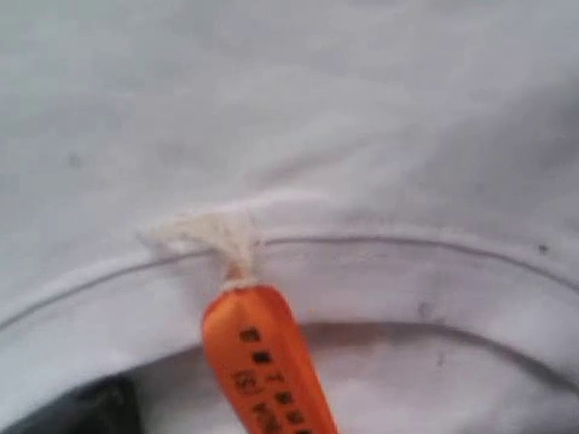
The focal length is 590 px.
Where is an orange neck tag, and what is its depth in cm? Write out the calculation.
Position in the image: (255, 349)
Edge pixels: (233, 408), (314, 373)
Size in the image = sqrt((314 - 233)^2 + (408 - 373)^2) = 88 px
Physical size: about 1.5 cm
Distance = focal length * physical size / size in the image = 590 * 1.5 / 88 = 10.1 cm
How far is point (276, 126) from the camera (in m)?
0.112
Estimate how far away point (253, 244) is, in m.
0.116
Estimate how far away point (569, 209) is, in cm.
11.9
